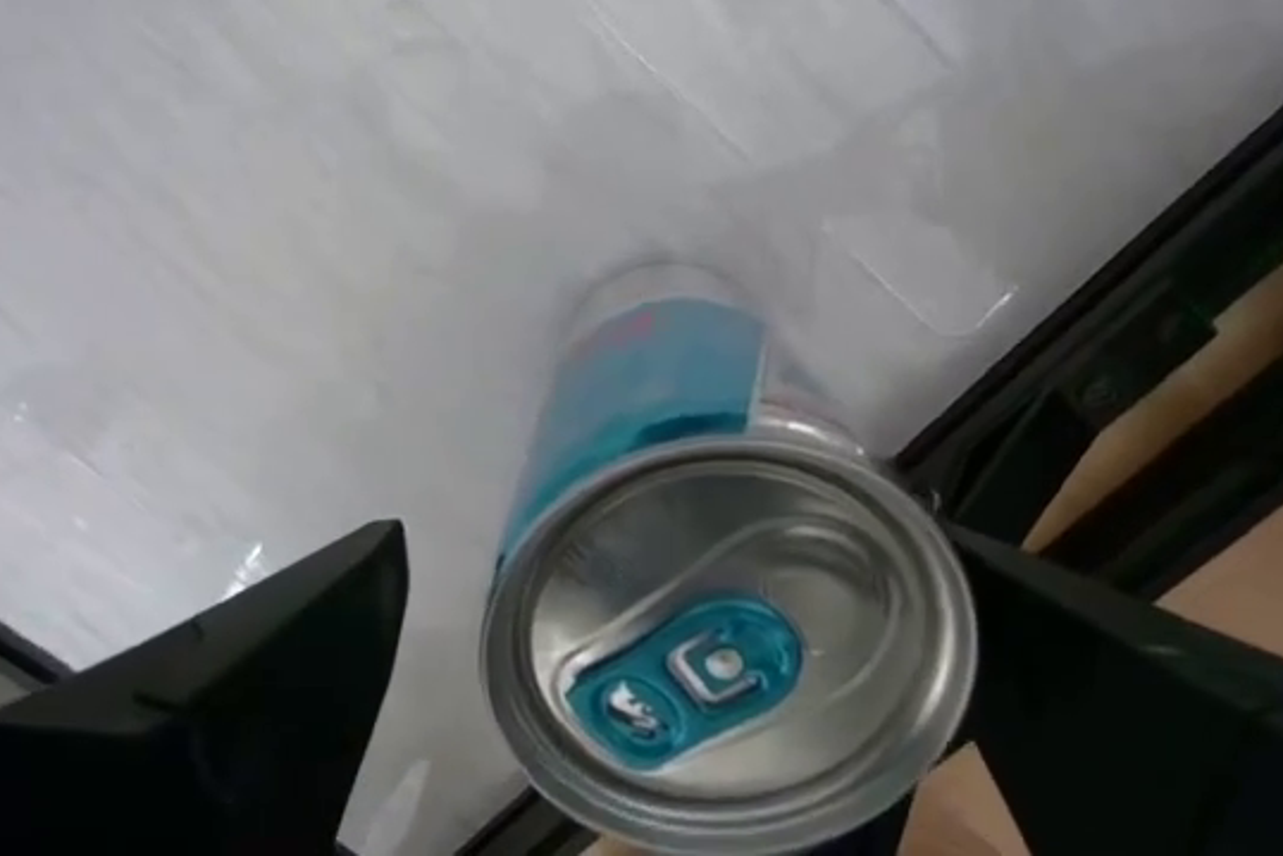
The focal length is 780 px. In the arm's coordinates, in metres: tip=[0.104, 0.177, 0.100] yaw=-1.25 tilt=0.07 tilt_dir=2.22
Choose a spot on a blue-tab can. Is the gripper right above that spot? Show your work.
Blue-tab can: pixel (728, 633)
Spot straight below the gripper: (671, 559)
Gap right in the image ≈ 0.006 m
Gap up in the image ≈ 0.003 m
Image right, in the arm's axes = (cos(yaw), sin(yaw)) = (cos(-1.25), sin(-1.25)) = (0.315, -0.949)
Image up, in the arm's axes = (-sin(yaw), cos(yaw)) = (0.949, 0.315)
Move = gap right × image right + gap up × image up = 0.006 × (0.315, -0.949) + 0.003 × (0.949, 0.315) = (0.005, -0.005) m
New position = tip + move = (0.104, 0.177) + (0.005, -0.005) = (0.109, 0.172) m
Length of the move = √(0.005² + (-0.005)²) = 0.007 m
Lined up (within 0.02 m)? 0.007 < 0.02, so yes
